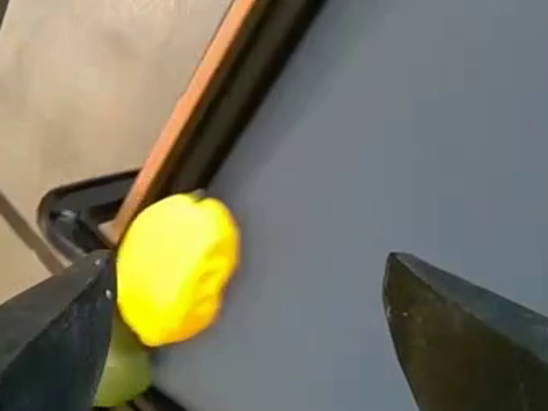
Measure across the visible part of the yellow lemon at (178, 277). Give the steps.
True size ~ 6.2 cm
Edges: (178, 194), (178, 341)
Size in pixels = 341 - 194 = 147 px
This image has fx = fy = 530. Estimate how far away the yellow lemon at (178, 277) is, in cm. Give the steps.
Distance = focal length * true size / size in pixels = 530 * 6.2 / 147 = 22.4 cm
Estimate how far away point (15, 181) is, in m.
1.703
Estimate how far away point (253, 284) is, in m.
0.241
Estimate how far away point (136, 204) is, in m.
0.261
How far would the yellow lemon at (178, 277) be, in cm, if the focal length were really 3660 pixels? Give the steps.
Distance = focal length * true size / size in pixels = 3660 * 6.2 / 147 = 154.4 cm
